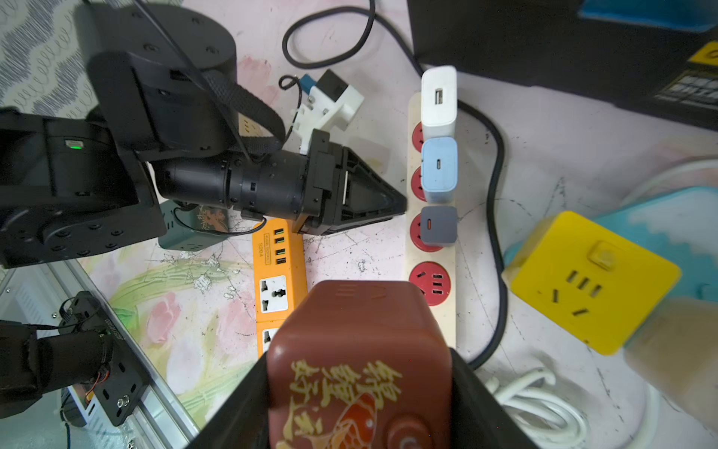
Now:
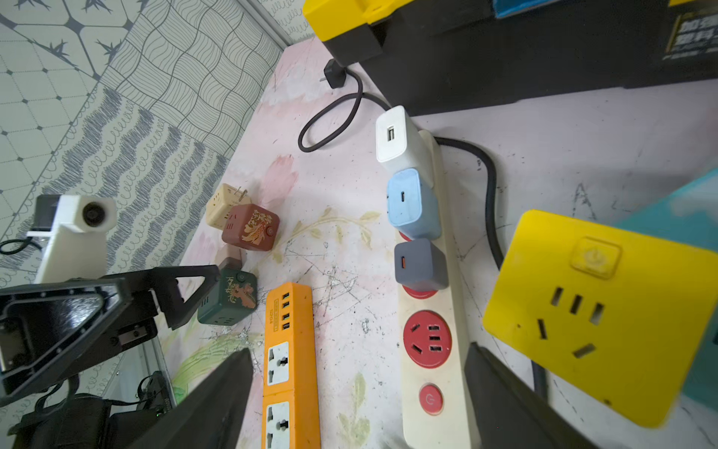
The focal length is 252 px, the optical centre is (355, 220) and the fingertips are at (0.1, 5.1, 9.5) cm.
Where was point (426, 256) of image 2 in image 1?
[452, 223]
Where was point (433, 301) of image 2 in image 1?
[438, 255]
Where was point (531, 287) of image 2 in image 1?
[554, 268]
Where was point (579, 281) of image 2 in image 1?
[589, 269]
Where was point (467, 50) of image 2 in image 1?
[523, 28]
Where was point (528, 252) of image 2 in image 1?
[560, 243]
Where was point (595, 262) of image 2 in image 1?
[607, 259]
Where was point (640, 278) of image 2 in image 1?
[631, 273]
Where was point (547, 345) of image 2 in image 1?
[556, 306]
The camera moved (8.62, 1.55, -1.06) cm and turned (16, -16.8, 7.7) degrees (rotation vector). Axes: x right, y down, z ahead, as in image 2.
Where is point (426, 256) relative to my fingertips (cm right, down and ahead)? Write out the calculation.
Same point in image 1: (452, 223)
Lens distortion: small
With the camera's turn undone = (452, 223) rotated by (-16, 16.8, -7.7) degrees = (562, 281)
Shift in x = 562 − 426 = 136 px
Pixels from centre = 562 − 355 = 207 px
Depth = (focal length × move right − pixels from centre × move ahead) ÷ shift = (252 × 8.62 − 207 × (-1.06)) ÷ 136 = (2172.24 − (-219.42)) ÷ 136 = 2391.66 ÷ 136 = 17.6 cm
Right of the camera = (x − centre x) × depth ÷ focal length = (426 − 355) × 17.6 ÷ 252 = 5.0 cm
Down from the camera = (y − centre y) × depth ÷ focal length = (256 − 220) × 17.6 ÷ 252 = 2.5 cm
From the fingertips = (right, down, depth) − fingertips = (5.0, 2.5, 17.6) − (0.1, 5.1, 9.5) = (4.9, -2.6, 8.1) cm
Between the fingers? no
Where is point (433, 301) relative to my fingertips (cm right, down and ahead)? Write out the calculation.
Same point in image 1: (438, 255)
Lens distortion: small
With the camera's turn undone = (438, 255) rotated by (-16, 16.8, -7.7) degrees = (555, 324)
Shift in x = 555 − 433 = 122 px
Pixels from centre = 555 − 355 = 200 px
Depth = (focal length × move right − pixels from centre × move ahead) ÷ shift = (252 × 8.62 − 200 × (-1.06)) ÷ 122 = (2172.24 − (-212)) ÷ 122 = 2384.24 ÷ 122 = 19.5 cm
Right of the camera ≈ 6.0 cm
Down from the camera ≈ 5.9 cm
From the fingertips = (right, down, depth) − fingertips = (6.0, 5.9, 19.5) − (0.1, 5.1, 9.5) = (5.9, 0.8, 10.0) cm
Between the fingers? no
